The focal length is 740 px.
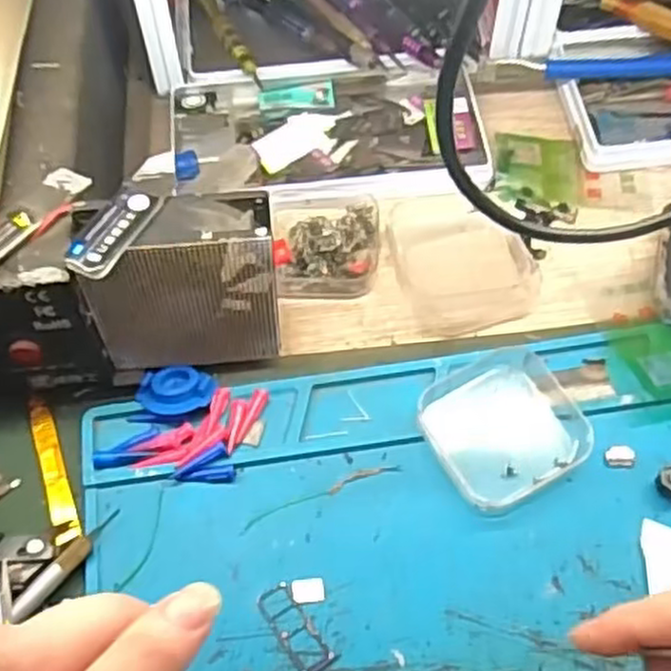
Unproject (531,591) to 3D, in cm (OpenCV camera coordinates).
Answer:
(8.1, 10.7, 29.9)

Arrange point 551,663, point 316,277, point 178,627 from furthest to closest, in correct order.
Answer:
point 316,277
point 551,663
point 178,627

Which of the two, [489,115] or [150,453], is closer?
[150,453]

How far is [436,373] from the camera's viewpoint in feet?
1.164

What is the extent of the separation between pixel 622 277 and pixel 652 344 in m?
0.046

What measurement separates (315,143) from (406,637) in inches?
11.11

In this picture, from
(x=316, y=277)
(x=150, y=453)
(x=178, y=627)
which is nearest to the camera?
(x=178, y=627)

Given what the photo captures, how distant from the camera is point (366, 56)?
0.462 meters

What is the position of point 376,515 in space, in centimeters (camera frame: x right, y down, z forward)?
(1.8, 8.0, 31.8)

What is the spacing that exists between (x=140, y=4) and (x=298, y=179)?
12.3 centimetres

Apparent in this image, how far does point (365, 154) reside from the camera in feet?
1.451

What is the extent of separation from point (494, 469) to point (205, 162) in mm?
244

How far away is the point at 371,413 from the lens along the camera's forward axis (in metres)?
0.346

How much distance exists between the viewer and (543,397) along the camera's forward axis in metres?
0.344

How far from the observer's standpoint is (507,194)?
1.410 ft

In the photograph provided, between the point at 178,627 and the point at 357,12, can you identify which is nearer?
the point at 178,627

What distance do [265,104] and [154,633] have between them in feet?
1.211

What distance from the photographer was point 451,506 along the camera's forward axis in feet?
1.049

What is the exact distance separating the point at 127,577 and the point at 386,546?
11.2 centimetres

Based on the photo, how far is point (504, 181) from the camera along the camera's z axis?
0.434 m

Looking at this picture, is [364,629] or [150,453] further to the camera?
[150,453]

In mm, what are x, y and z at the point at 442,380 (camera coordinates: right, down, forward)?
(49, 23, 350)

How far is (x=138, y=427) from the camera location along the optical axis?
1.117 feet
